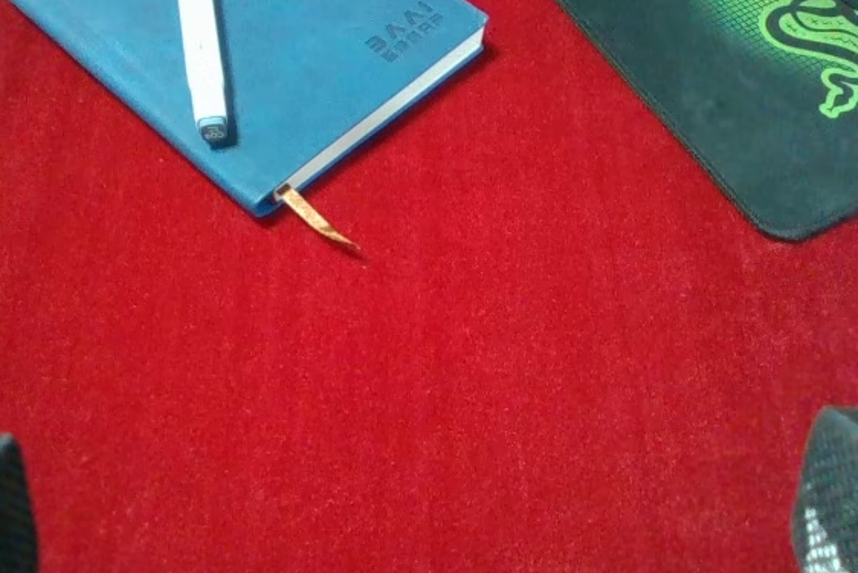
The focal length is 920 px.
Query: how far left right up down to get on the notebook at pixel 292,12
Reply in plain English.
Result: The gripper is lined up with the notebook at pixel 292,12 once it moves 1.7 inches to the left and 0.4 inches up.
Query: Give the horizontal offset in the image from the fingertips to the pen at pixel 199,22. Reply in plain English.
Result: The left/right displacement of the pen at pixel 199,22 relative to the tool tip is 3.4 inches to the left.
Query: How far does the hand have to reach forward to get level with the notebook at pixel 292,12? Reply in plain English.
Result: Projected onto the approach axis, the distance from the fingertips to the notebook at pixel 292,12 comes to 14.4 inches.
Query: The pen at pixel 199,22 — how far ahead of the fingertips along the approach axis? Reply in plain English.
Result: Depth-wise, along the approach, the pen at pixel 199,22 lies in front of the fingers by 13.7 inches.
Query: Along the gripper frame's vertical axis, how far is the pen at pixel 199,22 from where the gripper points? Reply in plain English.
Result: The vertical component of the pen at pixel 199,22's offset from the gripper axis, in the wrist image, is 0.3 inches up.
